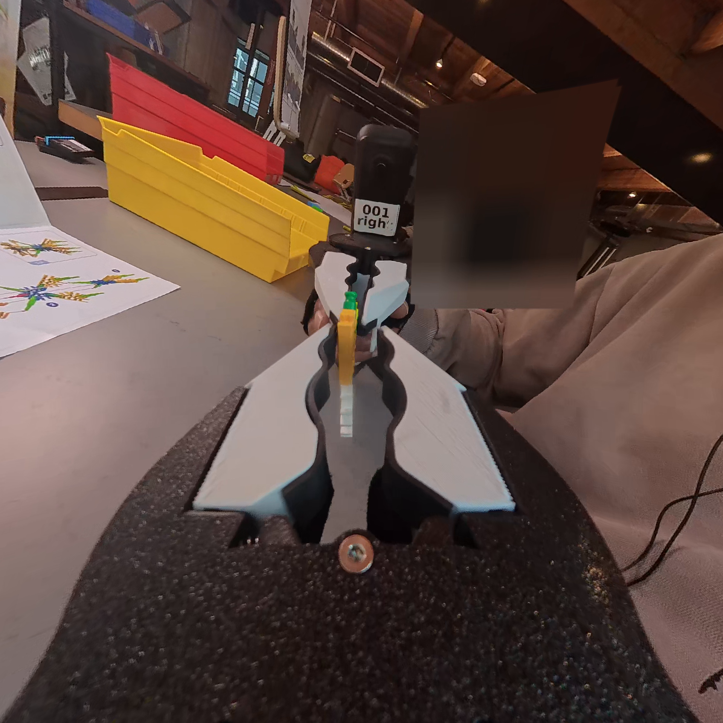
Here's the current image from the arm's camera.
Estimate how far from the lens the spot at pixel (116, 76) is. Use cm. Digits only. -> 53.4
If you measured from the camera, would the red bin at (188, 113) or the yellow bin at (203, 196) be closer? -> yellow bin
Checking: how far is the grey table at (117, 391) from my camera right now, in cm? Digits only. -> 20.7
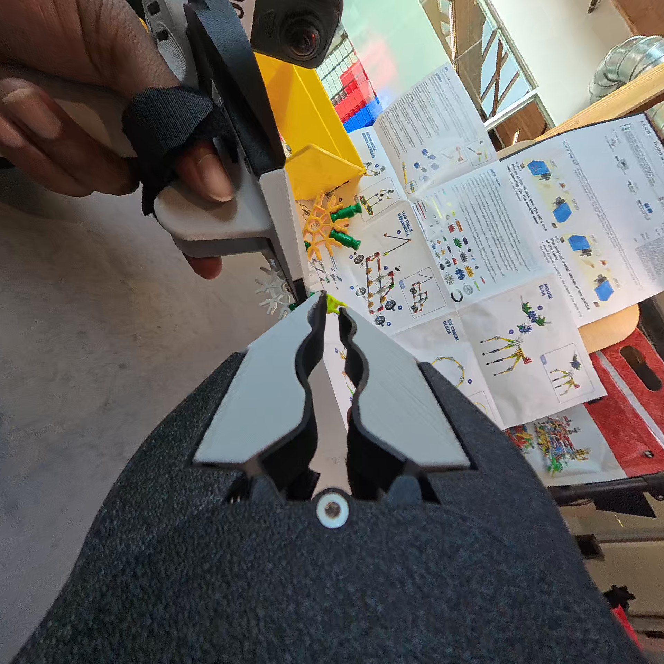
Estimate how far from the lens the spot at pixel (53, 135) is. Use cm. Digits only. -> 10.6
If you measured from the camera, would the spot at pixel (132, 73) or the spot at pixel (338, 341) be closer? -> spot at pixel (132, 73)
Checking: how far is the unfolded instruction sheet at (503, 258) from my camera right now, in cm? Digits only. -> 41.0
